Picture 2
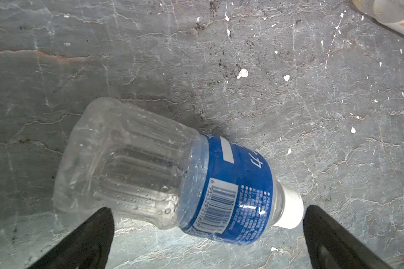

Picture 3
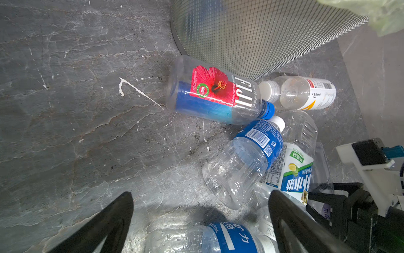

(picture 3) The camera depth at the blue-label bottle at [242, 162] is 0.185m.
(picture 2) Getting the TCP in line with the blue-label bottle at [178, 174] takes 0.017m to the left and 0.011m up.
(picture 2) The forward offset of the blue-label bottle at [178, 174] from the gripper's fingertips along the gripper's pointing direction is 0.019m.
